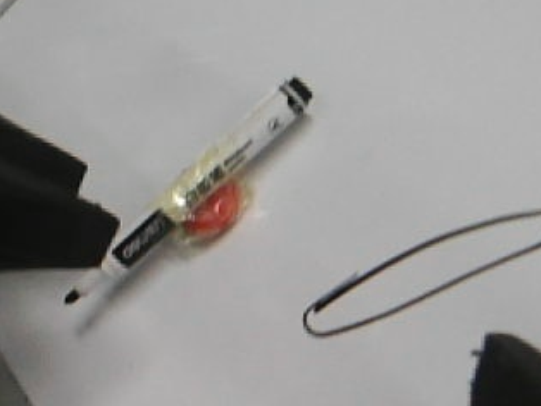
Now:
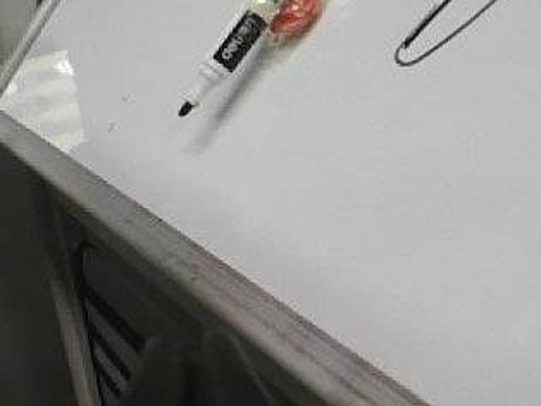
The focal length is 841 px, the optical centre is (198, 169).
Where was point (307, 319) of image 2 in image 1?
out of view
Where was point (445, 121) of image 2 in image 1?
out of view
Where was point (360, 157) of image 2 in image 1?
out of view
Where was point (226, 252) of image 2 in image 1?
out of view
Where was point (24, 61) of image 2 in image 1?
out of view
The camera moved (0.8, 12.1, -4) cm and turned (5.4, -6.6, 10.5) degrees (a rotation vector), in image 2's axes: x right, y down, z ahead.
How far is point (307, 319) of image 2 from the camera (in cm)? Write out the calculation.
Same point in image 1: out of view, so can't triangulate
Depth by eye ≈ 31.7 cm
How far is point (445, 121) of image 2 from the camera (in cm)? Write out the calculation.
Same point in image 1: out of view, so can't triangulate
Depth by eye ≈ 31.5 cm
